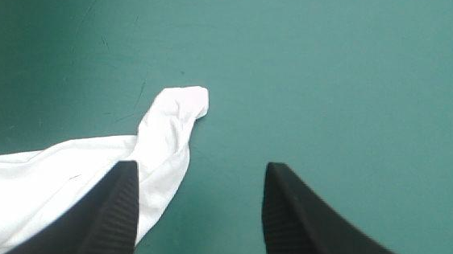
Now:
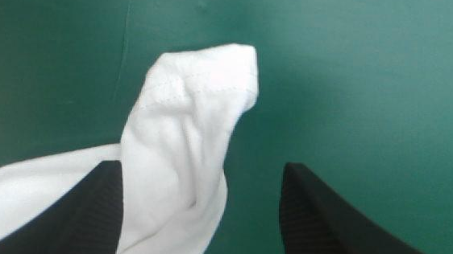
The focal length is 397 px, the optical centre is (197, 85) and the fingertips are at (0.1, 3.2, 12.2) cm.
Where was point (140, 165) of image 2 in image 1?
[148, 139]
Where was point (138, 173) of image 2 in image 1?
[146, 142]
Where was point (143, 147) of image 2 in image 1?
[151, 130]
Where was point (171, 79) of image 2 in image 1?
[168, 99]
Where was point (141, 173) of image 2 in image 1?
[148, 142]
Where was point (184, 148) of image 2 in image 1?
[171, 130]
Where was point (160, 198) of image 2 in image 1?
[158, 156]
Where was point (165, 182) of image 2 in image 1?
[160, 147]
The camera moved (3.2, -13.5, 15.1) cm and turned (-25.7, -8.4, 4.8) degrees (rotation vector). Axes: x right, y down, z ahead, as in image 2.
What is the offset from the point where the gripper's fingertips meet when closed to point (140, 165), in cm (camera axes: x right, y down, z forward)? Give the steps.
Same point in image 1: (148, 139)
Lens distortion: small
With the camera's turn undone = (148, 139) rotated by (25.7, 8.4, -4.8) degrees = (204, -42)
Disparity in y = -42 − 165 = -207 px
Pixels from centre = -42 − 85 = -127 px
Depth = (focal length × move down − pixels from centre × move ahead) ÷ disparity = (397 × (-13.5) − (-127) × 15.1) ÷ (-207) = (-5359.5 − (-1917.7)) ÷ (-207) = -3441.8 ÷ (-207) = 16.6 cm
Right of the camera = (x − centre x) × depth ÷ focal length = (140 − 197) × 16.6 ÷ 397 = -2.4 cm
Down from the camera = (y − centre y) × depth ÷ focal length = (165 − 85) × 16.6 ÷ 397 = 3.3 cm
Offset = (right, down, depth) − fingertips = (-2.4, 3.3, 16.6) − (0.1, 3.2, 12.2) = (-2.5, 0.1, 4.4) cm
Would the fingertips close on that exact spot? no
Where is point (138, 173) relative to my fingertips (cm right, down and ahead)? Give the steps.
Same point in image 1: (146, 142)
Lens distortion: small
With the camera's turn undone = (146, 142) rotated by (25.7, 8.4, -4.8) degrees = (202, -38)
Disparity in y = -38 − 173 = -211 px
Pixels from centre = -38 − 85 = -123 px
Depth = (focal length × move down − pixels from centre × move ahead) ÷ disparity = (397 × (-13.5) − (-123) × 15.1) ÷ (-211) = (-5359.5 − (-1857.3)) ÷ (-211) = -3502.2 ÷ (-211) = 16.6 cm
Right of the camera = (x − centre x) × depth ÷ focal length = (138 − 197) × 16.6 ÷ 397 = -2.5 cm
Down from the camera = (y − centre y) × depth ÷ focal length = (173 − 85) × 16.6 ÷ 397 = 3.7 cm
Offset = (right, down, depth) − fingertips = (-2.5, 3.7, 16.6) − (0.1, 3.2, 12.2) = (-2.6, 0.5, 4.4) cm
Would the fingertips close on that exact spot? no
